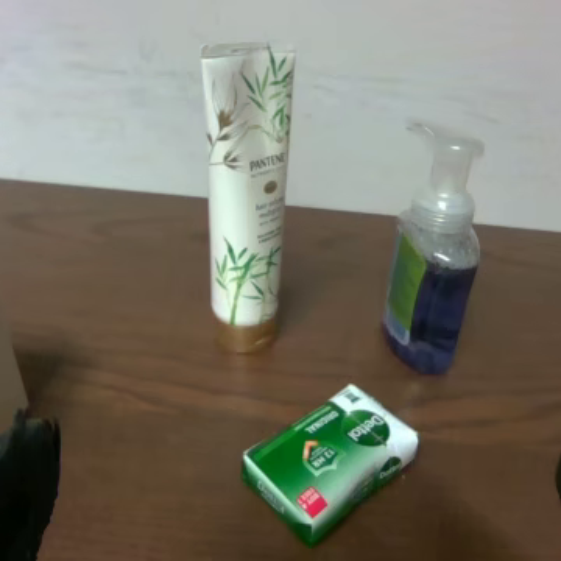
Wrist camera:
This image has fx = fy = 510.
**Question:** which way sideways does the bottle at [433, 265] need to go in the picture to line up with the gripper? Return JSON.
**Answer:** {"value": "left"}

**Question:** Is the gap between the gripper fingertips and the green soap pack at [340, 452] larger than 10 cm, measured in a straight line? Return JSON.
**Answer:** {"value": true}

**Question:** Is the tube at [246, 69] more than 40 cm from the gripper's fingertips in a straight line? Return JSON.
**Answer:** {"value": false}

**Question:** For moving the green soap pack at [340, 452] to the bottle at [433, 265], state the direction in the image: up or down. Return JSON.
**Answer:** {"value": "up"}

